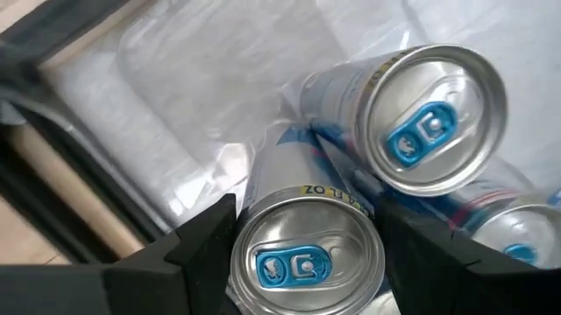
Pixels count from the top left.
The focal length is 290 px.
- how far is the can located at (307, 262) off the gripper line vertically in the hand cam
Answer in inches.
= down: 0.3
